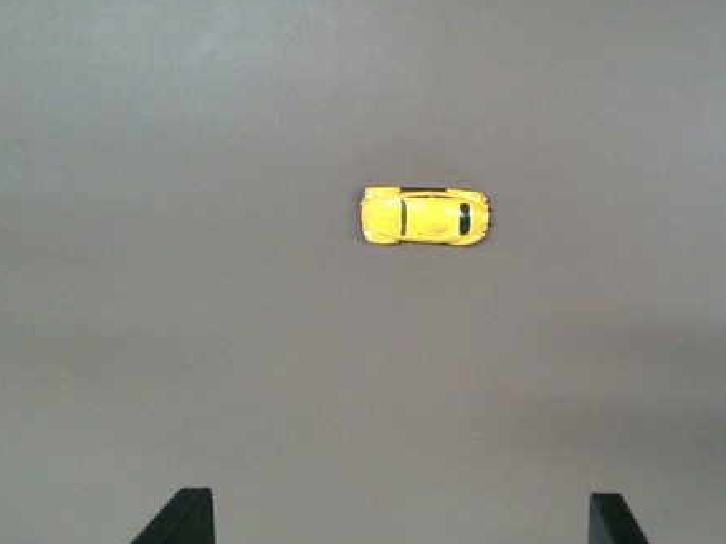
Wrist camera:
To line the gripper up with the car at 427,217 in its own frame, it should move 3 millimeters left and 64 millimeters up.
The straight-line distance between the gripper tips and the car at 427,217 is 367 millimeters.
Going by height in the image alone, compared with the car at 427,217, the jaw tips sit lower.
